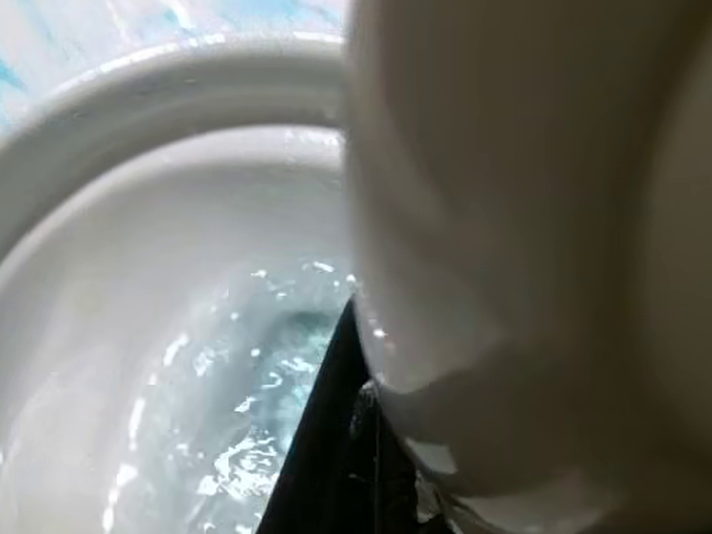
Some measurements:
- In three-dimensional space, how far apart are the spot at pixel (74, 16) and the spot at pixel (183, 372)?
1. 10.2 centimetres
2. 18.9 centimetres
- 2. 18.9 centimetres
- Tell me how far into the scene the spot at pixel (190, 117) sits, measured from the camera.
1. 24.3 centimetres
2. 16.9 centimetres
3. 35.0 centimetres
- 3. 35.0 centimetres
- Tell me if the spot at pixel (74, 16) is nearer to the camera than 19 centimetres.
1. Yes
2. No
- 2. No
